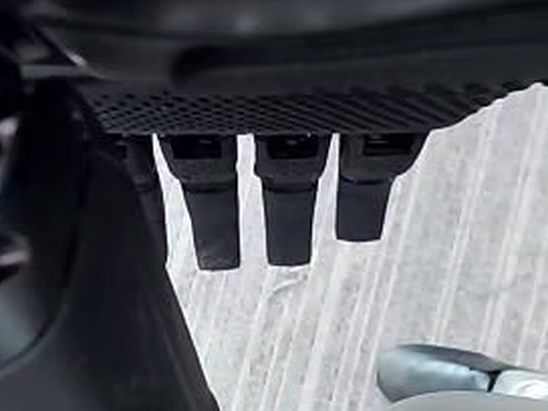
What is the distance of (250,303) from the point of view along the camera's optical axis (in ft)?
1.990

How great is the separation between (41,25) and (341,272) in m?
0.555

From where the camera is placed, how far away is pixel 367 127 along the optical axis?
9.0cm

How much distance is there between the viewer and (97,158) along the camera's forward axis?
0.063 metres

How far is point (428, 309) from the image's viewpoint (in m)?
0.583

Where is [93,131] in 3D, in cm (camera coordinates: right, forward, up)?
(-2.0, 6.5, 0.8)

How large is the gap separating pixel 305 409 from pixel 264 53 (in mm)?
561

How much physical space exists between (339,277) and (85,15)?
55.5cm

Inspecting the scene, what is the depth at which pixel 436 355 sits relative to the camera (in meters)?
0.457

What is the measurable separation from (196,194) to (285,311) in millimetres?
474

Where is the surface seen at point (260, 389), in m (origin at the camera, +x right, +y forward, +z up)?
(-0.014, 0.591, -0.181)

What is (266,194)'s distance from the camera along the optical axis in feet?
0.488

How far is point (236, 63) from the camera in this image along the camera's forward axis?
67mm

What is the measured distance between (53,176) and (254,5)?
0.025m

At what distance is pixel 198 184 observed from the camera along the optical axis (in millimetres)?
137

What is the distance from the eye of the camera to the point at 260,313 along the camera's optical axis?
1.981 ft

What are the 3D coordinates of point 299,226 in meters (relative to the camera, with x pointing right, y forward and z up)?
(0.006, 0.155, -0.006)
